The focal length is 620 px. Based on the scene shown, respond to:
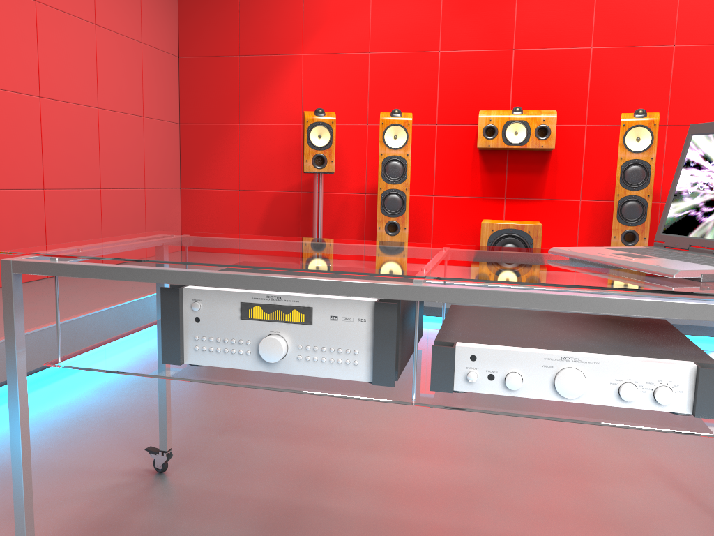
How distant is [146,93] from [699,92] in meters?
3.70

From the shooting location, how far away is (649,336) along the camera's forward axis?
3.65 feet

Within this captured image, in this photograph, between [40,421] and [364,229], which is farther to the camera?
[364,229]

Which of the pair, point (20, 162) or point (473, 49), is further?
point (473, 49)

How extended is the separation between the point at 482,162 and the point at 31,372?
10.1 ft

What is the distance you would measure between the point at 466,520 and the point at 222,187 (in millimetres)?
3728

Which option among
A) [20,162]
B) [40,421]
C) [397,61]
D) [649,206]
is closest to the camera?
[40,421]

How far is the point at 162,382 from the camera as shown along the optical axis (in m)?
1.70

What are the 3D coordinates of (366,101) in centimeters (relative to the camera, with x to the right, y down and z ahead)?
(7, -120, 446)

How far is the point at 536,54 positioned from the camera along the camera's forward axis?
13.6 feet

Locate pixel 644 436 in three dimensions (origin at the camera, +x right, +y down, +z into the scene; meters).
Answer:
(0.98, 0.57, 2.11)

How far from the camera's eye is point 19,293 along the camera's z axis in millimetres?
1164

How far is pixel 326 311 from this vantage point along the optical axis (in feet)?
3.46

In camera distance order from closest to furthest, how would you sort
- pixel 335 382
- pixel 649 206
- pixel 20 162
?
pixel 335 382
pixel 20 162
pixel 649 206

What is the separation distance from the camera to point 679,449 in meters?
2.01

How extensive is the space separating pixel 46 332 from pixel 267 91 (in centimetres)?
277

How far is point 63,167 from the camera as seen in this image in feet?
11.7

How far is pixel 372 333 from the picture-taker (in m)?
1.04

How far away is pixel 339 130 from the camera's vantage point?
4.53 m

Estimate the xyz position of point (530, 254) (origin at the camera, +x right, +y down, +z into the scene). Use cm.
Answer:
(37, -3, 132)

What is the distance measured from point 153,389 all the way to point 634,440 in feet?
5.85

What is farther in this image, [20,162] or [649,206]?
[649,206]

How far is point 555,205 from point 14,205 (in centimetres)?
332
